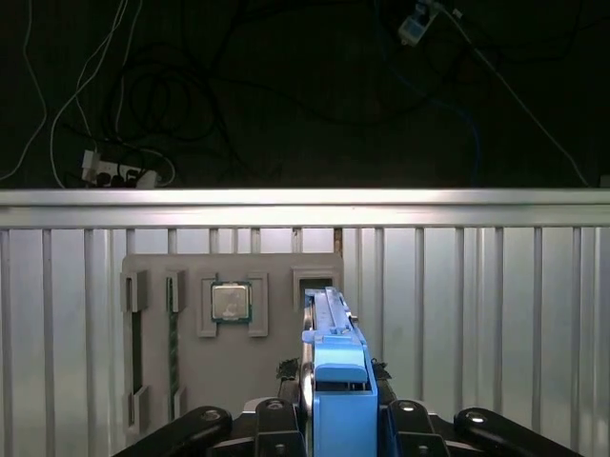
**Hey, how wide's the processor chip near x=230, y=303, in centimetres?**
The estimated width of the processor chip near x=230, y=303 is 3.6 cm.

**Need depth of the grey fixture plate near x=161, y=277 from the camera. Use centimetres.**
From the viewpoint of this photo, the grey fixture plate near x=161, y=277 is 34.3 cm away.

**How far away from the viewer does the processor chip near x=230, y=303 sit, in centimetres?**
Seen from the camera, the processor chip near x=230, y=303 lies at a depth of 34.1 cm.

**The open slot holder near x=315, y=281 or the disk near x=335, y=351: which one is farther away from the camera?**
Between the open slot holder near x=315, y=281 and the disk near x=335, y=351, the object deeper in the scene is the open slot holder.

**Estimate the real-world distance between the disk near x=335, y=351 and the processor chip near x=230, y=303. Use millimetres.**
The disk near x=335, y=351 and the processor chip near x=230, y=303 are 228 mm apart.

